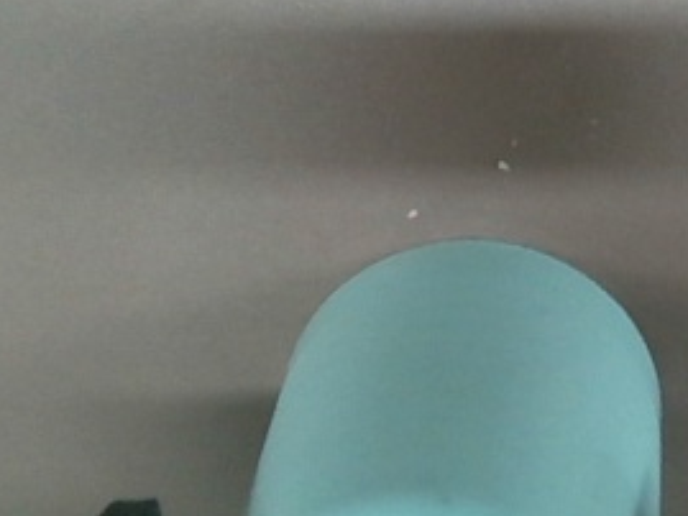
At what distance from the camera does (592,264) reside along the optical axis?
189mm

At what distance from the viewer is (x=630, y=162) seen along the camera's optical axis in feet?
0.595

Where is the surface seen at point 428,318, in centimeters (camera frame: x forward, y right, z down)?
(17.4, 1.5, 1.0)

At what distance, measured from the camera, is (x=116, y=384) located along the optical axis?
0.216m

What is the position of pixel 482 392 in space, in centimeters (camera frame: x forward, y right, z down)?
(15.2, 2.1, 2.0)

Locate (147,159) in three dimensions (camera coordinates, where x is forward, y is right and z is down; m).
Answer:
(0.200, -0.037, -0.019)

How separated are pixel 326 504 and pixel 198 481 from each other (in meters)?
0.093

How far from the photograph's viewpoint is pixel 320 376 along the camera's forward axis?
17.3 cm

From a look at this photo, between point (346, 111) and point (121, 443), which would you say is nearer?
point (346, 111)

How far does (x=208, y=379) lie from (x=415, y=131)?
0.221 feet

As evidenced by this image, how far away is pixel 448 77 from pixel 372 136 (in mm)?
19

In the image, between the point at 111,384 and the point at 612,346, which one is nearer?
the point at 612,346

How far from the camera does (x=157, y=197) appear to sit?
20.2 centimetres

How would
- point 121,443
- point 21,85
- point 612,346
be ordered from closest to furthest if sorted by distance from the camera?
point 612,346
point 21,85
point 121,443

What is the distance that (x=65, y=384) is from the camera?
0.717ft

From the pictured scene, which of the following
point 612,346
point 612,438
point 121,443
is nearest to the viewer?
point 612,438

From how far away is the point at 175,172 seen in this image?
0.200 meters

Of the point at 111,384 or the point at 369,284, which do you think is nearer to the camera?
the point at 369,284

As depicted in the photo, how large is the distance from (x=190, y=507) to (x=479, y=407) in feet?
0.313

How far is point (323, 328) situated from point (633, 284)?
6.0 centimetres

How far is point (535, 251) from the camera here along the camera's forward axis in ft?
0.625

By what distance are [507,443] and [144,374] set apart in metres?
0.097

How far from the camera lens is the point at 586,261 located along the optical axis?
190mm
